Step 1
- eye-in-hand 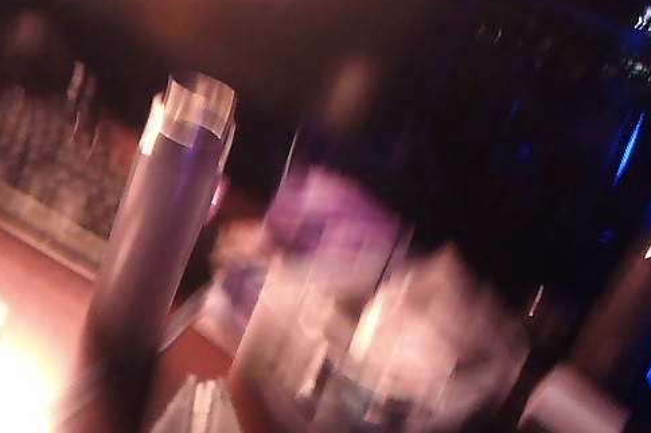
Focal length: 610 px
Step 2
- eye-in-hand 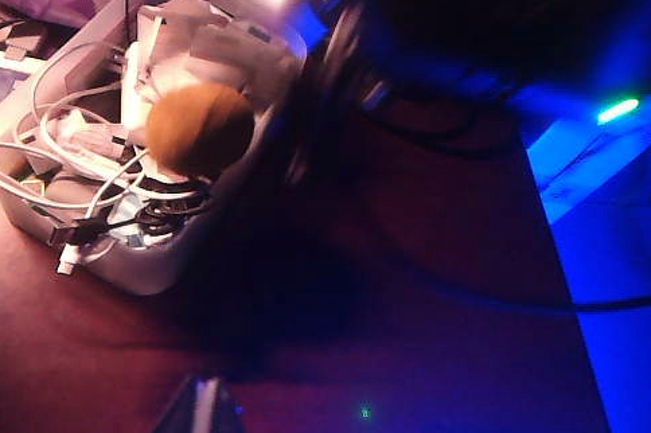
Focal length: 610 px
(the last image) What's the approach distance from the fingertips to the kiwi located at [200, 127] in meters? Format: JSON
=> {"value_m": 0.257}
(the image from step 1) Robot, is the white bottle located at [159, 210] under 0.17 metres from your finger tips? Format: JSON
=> {"value": false}
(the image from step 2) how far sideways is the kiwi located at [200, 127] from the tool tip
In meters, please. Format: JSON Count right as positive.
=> {"right_m": -0.031}
